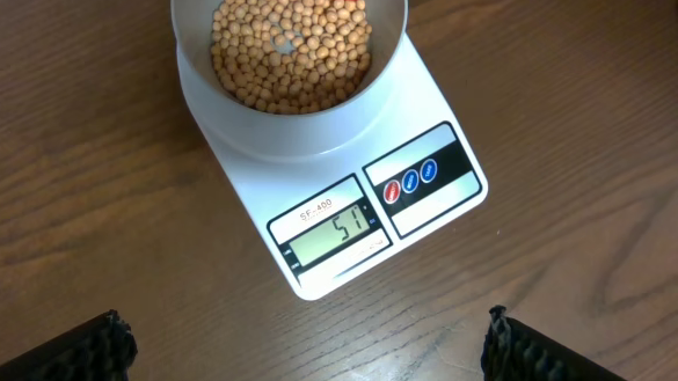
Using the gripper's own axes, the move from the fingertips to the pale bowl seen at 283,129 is 14 mm to the left, 18 mm up and 138 mm forward.
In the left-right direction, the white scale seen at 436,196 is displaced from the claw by 86 mm to the right.
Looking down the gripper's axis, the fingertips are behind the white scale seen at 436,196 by 161 mm.
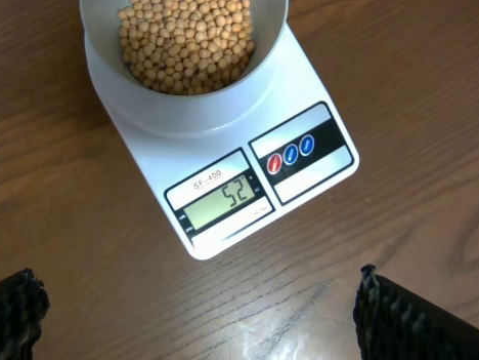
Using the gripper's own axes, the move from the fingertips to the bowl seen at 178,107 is 14 mm to the left, 19 mm up and 134 mm forward.
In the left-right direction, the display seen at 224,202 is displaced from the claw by 18 mm to the right.
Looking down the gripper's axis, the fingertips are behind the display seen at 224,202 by 146 mm.
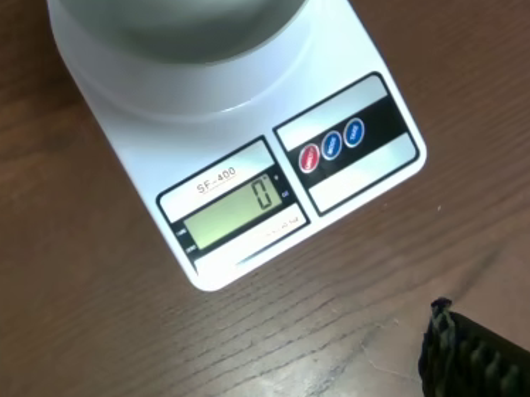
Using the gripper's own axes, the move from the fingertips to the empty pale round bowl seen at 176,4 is 16 mm to the left, 47 mm up and 172 mm forward.
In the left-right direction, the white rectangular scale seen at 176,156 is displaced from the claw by 17 mm to the left.
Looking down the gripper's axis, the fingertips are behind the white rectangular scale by 155 mm.
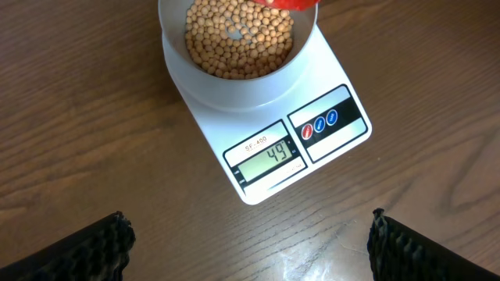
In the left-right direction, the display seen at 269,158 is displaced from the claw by 18 mm to the right.
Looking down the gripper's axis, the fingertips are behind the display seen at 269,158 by 146 mm.
